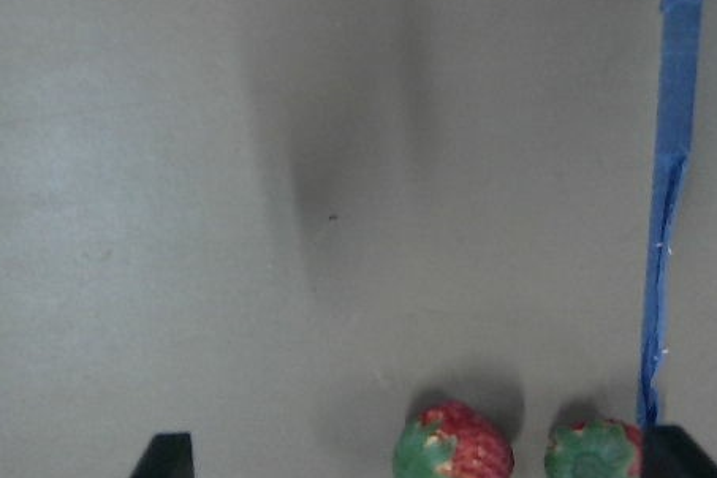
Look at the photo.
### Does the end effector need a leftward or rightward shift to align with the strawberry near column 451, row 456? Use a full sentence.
In the photo, the strawberry near column 451, row 456 is found to the right of the gripper.

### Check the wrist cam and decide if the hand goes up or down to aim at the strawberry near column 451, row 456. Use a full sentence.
In the camera picture, the jaws need to travel toward the strawberry near column 451, row 456 by going down.

